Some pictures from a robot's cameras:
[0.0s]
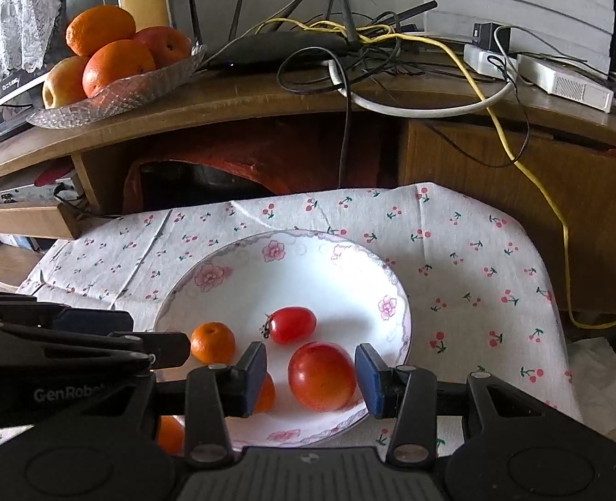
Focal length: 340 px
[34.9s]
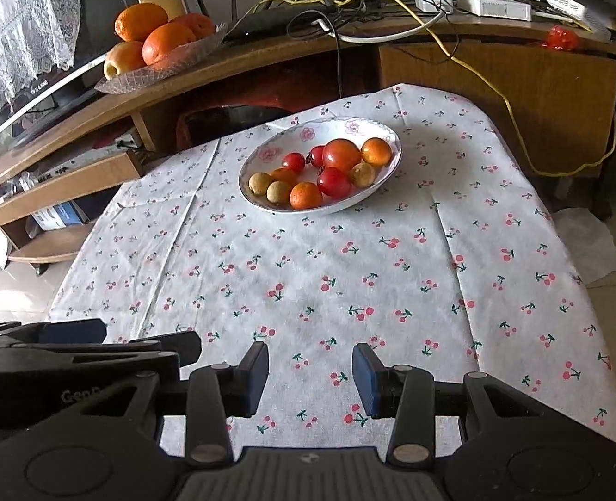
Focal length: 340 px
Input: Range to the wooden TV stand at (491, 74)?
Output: around 0.415 m
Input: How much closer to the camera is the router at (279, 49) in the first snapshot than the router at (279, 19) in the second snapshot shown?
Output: 0.120 m
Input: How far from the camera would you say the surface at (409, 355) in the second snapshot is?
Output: around 0.230 m
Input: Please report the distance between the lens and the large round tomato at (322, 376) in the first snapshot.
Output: around 0.183 m
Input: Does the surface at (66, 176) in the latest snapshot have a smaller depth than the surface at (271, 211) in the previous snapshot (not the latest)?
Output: no
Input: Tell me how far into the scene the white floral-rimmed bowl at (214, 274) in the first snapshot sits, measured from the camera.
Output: around 0.282 m
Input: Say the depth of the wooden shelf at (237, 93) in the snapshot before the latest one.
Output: around 0.313 m
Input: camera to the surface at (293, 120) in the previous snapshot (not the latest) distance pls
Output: around 0.444 m
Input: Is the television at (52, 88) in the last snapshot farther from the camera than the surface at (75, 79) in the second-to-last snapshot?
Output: yes
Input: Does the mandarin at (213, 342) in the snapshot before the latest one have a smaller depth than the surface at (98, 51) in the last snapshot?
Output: yes
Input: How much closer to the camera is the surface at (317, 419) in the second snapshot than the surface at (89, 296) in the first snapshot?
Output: 0.094 m
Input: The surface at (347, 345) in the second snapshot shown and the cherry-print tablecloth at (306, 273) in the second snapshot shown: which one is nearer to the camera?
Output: the surface at (347, 345) in the second snapshot shown
